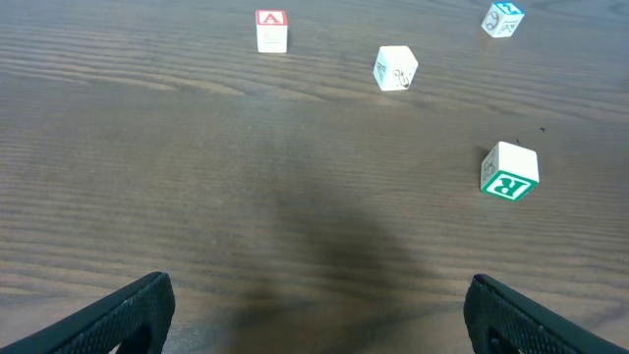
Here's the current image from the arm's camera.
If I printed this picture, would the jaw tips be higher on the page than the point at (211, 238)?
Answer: no
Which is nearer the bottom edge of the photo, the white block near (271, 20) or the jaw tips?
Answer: the jaw tips
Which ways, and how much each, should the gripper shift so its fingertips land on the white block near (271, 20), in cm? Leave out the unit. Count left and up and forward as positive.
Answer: [+4.4, +7.4, +27.7]
